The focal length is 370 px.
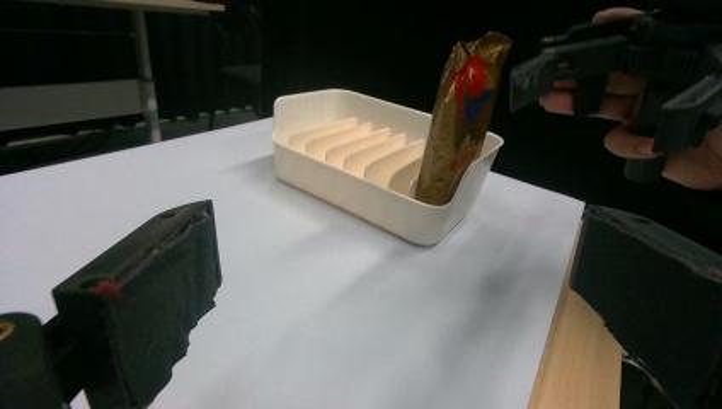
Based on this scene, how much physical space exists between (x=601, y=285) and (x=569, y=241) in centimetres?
37.7

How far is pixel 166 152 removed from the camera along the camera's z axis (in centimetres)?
46.8

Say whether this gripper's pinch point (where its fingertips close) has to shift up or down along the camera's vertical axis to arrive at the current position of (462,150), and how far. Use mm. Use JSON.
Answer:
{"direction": "up", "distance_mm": 53}

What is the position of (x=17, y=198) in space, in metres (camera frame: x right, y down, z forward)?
(-0.317, -0.006, 0.339)

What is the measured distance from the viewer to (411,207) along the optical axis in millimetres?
335

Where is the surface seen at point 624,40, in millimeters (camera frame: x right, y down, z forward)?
(161, -101, 225)

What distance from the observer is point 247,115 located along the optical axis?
101.28 inches

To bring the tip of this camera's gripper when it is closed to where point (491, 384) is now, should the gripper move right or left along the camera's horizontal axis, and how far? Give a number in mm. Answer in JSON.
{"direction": "right", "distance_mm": 74}

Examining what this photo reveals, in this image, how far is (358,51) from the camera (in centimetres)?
123.0

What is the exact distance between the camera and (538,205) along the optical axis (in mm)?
480

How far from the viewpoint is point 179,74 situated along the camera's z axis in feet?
7.231

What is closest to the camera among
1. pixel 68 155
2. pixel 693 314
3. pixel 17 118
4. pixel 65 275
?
pixel 693 314

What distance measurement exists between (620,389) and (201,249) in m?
0.301

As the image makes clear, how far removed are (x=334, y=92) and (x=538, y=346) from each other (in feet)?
1.219

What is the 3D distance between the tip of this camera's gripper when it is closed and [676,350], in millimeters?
70

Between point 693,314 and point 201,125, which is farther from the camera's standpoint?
point 201,125

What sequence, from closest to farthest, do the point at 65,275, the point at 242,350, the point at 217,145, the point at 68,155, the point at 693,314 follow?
the point at 693,314, the point at 242,350, the point at 65,275, the point at 217,145, the point at 68,155

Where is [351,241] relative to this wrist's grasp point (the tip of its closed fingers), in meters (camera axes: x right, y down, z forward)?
(-0.019, 0.027, 0.240)

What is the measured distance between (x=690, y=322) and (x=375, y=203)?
0.991 ft

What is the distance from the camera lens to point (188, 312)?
78 mm

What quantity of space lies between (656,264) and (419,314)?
0.741 feet

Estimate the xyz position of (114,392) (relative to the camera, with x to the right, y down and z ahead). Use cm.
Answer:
(-4.0, 3.1, 6.0)

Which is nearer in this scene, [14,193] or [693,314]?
[693,314]

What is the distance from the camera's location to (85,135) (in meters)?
1.937

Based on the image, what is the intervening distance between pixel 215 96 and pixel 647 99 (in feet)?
8.414

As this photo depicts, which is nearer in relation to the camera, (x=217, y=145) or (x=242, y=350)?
(x=242, y=350)

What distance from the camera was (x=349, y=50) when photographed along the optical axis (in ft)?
4.106
